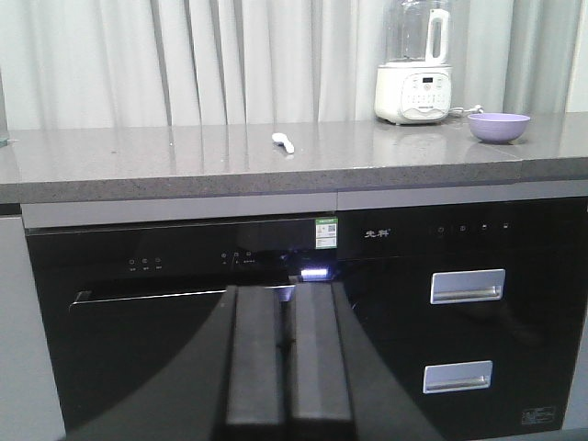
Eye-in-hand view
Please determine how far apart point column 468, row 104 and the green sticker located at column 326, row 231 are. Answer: 903mm.
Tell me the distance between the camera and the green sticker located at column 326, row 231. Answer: 919mm.
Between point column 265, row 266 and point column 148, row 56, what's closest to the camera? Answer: Point column 265, row 266.
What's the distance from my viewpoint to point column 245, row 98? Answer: 1448mm.
